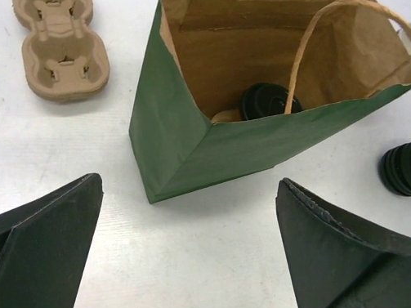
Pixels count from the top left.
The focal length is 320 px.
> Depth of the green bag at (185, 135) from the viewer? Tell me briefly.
Depth: 0.252 m.
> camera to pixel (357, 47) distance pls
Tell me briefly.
Approximately 0.331 m.
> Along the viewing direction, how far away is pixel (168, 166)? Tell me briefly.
0.317 m from the camera.
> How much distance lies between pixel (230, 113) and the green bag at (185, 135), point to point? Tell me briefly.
Roughly 0.261 m in a straight line.
